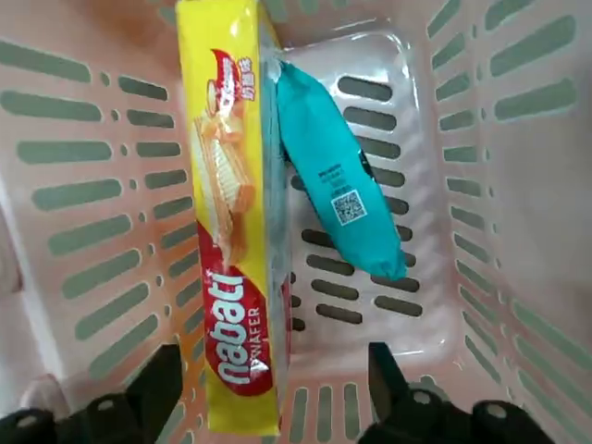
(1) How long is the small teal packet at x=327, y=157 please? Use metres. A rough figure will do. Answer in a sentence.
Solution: The estimated length of the small teal packet at x=327, y=157 is 0.12 metres.
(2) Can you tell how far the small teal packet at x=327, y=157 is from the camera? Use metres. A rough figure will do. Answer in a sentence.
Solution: The estimated depth of the small teal packet at x=327, y=157 from the camera is 0.19 metres.
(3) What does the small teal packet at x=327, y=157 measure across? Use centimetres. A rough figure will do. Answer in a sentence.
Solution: For the small teal packet at x=327, y=157, the width is 3 centimetres.
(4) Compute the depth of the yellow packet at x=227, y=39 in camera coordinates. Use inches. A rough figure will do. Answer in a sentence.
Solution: The yellow packet at x=227, y=39 lies at roughly 5 inches from the camera.
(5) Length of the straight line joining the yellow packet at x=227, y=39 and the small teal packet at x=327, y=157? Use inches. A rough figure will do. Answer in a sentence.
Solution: The estimated distance from the small teal packet at x=327, y=157 to the yellow packet at x=227, y=39 is 3 inches.
